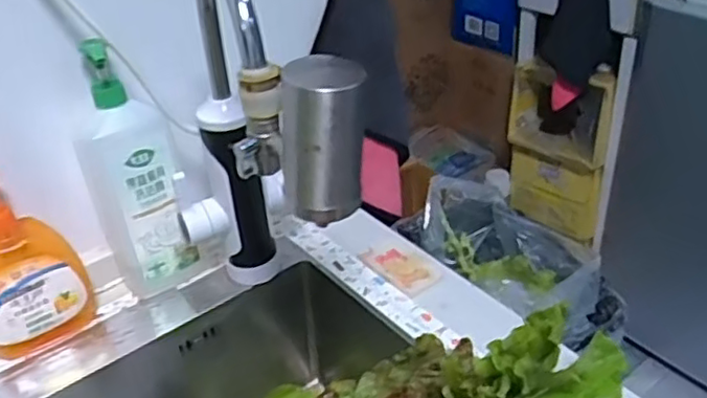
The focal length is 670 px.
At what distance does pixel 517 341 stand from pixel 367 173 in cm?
40.1

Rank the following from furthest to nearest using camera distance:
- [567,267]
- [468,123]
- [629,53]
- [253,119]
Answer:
[468,123]
[629,53]
[567,267]
[253,119]

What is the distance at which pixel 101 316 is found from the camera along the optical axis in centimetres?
71.5

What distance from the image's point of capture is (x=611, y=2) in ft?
4.041

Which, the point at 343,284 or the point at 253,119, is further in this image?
the point at 343,284

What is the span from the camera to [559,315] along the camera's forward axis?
512 mm

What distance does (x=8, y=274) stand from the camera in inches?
25.05

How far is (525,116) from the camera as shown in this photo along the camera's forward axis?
1516 millimetres

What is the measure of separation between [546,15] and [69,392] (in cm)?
110.3

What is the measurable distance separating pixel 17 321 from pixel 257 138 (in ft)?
1.114

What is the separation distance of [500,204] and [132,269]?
0.454 metres

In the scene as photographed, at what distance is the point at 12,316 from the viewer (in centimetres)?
65.2

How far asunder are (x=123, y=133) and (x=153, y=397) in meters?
0.290

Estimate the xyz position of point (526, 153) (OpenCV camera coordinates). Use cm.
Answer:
(41.1, -10.8, 157.7)

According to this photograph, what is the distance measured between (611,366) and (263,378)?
48.2 cm

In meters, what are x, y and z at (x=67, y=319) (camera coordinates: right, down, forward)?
(-0.289, 0.122, 0.690)

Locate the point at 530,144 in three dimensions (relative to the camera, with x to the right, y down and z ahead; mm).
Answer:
(410, -127, 1536)

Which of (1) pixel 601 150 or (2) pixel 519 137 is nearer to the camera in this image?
(1) pixel 601 150

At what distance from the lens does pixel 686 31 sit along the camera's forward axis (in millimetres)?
1301

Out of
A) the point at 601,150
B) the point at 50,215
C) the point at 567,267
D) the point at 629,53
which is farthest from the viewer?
the point at 601,150

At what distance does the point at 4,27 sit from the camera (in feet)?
2.057

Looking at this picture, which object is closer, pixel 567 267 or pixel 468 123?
pixel 567 267

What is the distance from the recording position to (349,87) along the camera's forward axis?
432 millimetres
